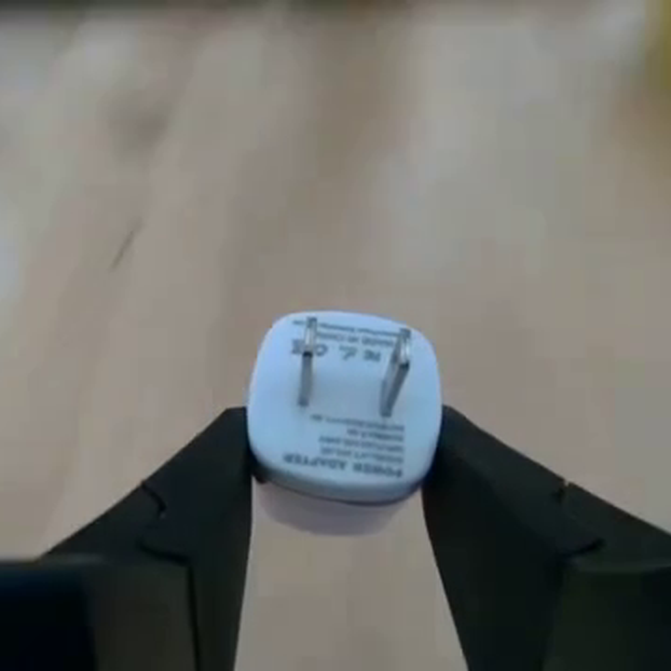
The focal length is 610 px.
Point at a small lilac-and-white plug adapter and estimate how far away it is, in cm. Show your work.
Pixel: (347, 427)
Edges: (343, 312), (343, 534)
Apparent size = 534 - 312 = 222 px
Actual size: about 3.6 cm
Depth = focal length * actual size / apparent size = 610 * 3.6 / 222 = 9.9 cm
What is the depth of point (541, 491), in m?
0.072
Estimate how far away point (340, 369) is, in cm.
9.6
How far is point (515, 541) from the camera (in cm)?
6.8
